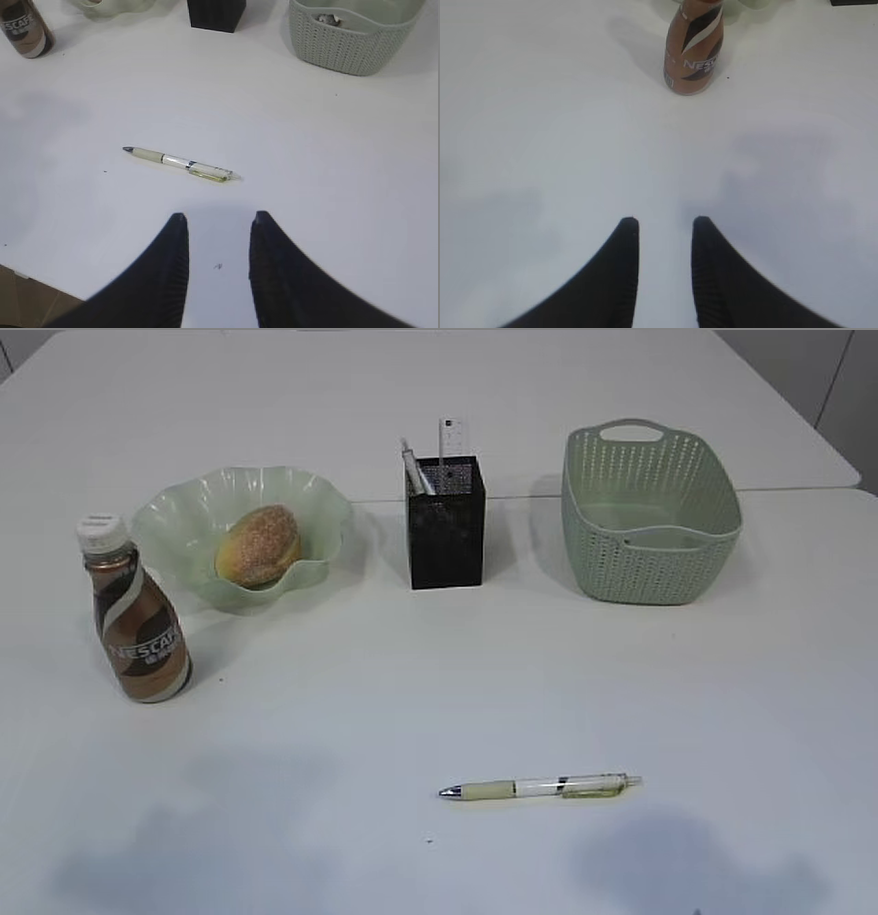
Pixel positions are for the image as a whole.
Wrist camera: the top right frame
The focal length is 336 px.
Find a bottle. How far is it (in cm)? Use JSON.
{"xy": [694, 55], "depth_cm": 33.4}
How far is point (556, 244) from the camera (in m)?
0.330
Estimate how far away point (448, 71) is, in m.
0.399
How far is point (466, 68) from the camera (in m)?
0.403
